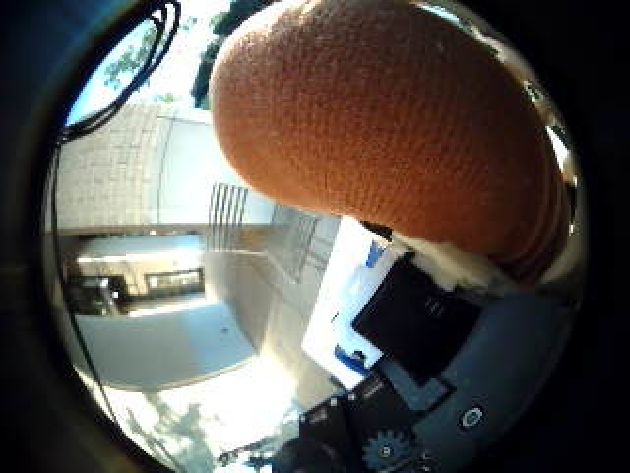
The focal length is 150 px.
Estimate how far from the lens the spot at pixel x=195, y=119 is. 0.67 m.
Estimate how far from the lens the spot at pixel x=245, y=267 is. 2.53 m.
Estimate how far from the lens the spot at pixel x=272, y=314 is. 1.97 m.
Estimate how far from the lens the spot at pixel x=209, y=164 is. 0.87 m.
Estimate how far from the lens the spot at pixel x=227, y=332 is. 2.77 m.
Estimate how far from the lens the spot at pixel x=252, y=203 is. 1.23 m.
